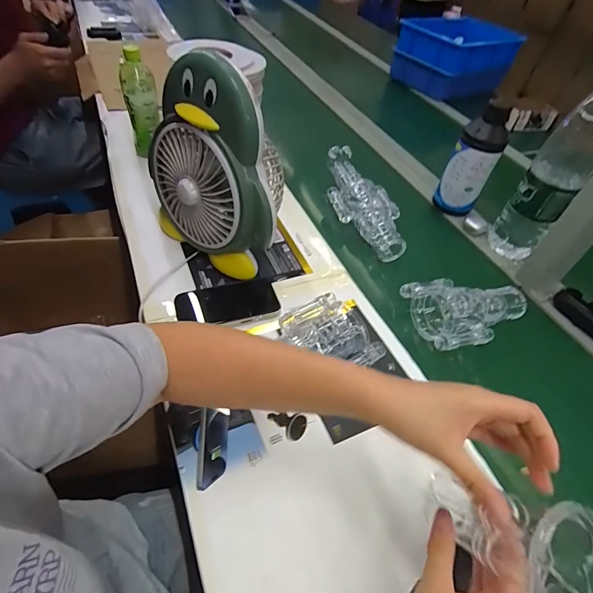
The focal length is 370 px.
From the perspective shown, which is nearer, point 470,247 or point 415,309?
point 415,309

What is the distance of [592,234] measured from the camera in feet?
1.972

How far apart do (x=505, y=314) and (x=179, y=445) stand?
1.719 ft

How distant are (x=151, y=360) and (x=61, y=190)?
1.201 m

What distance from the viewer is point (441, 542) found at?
11.52 inches

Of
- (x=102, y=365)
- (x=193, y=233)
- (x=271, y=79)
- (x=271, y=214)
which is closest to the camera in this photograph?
(x=102, y=365)

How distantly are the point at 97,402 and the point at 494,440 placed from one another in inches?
13.05

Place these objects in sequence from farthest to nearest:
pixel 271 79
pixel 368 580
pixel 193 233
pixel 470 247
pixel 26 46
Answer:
pixel 271 79 > pixel 26 46 > pixel 470 247 > pixel 193 233 > pixel 368 580

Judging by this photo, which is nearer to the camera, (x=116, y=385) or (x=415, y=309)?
(x=116, y=385)

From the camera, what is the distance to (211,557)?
1.214ft

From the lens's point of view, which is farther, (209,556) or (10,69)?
(10,69)

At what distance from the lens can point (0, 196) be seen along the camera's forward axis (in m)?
1.179

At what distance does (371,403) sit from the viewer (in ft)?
0.935

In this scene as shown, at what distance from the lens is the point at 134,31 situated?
150.9cm

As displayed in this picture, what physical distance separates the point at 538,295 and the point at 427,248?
0.283 m

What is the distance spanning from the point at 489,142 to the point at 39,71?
1124 mm

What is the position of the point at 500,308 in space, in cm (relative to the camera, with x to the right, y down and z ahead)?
(32.4, 1.9, 58.7)

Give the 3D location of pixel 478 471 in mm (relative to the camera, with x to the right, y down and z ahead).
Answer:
(126, 120, 256)

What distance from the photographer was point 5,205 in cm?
120.2

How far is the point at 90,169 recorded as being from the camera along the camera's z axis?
116.6 centimetres

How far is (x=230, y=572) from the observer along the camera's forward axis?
1.192 ft

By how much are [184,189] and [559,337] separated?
76.1 cm

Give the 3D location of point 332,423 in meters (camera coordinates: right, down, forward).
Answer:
(0.046, 0.160, 0.465)
